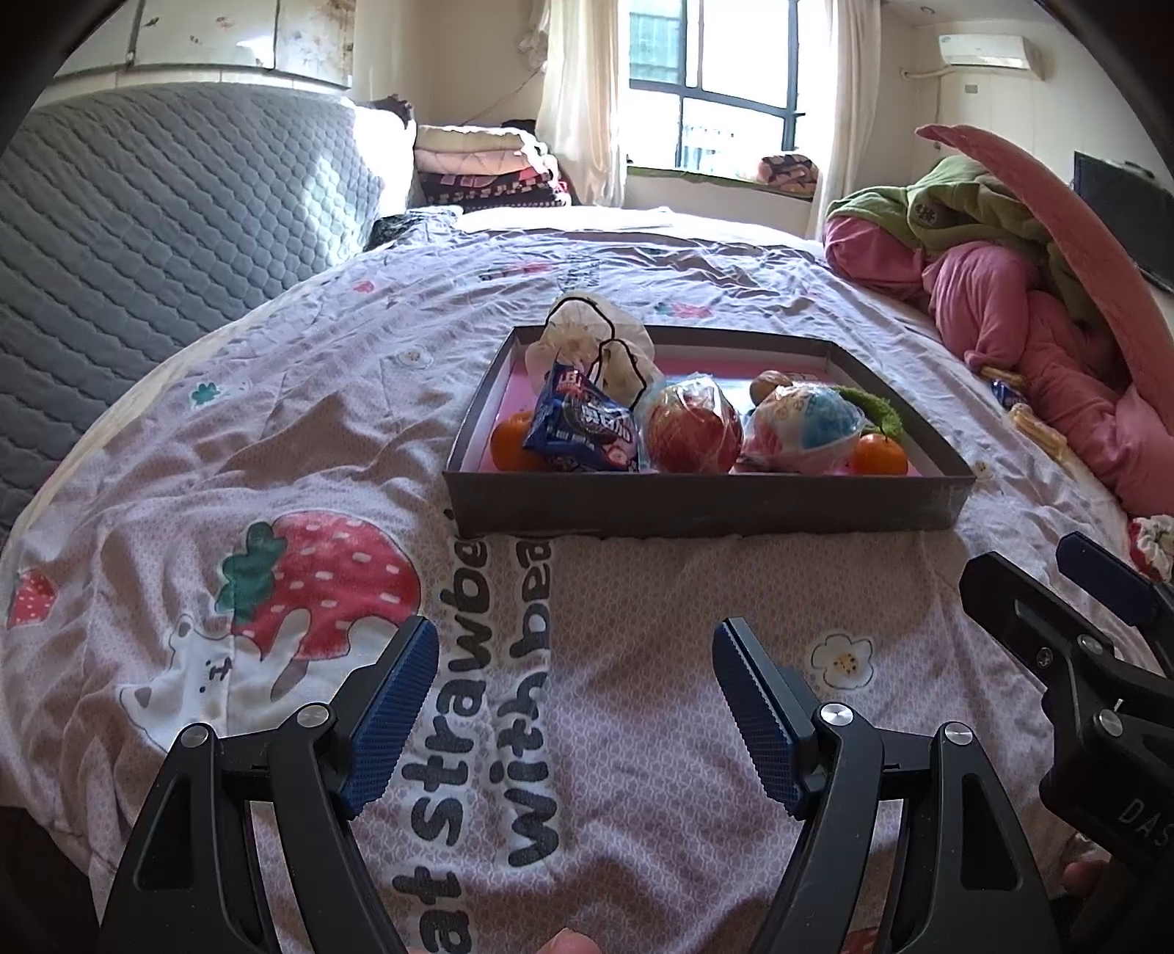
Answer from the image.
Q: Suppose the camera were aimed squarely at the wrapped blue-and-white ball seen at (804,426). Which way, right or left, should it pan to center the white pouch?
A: Left
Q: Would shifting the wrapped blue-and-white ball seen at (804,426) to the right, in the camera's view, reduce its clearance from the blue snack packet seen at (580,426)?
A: No
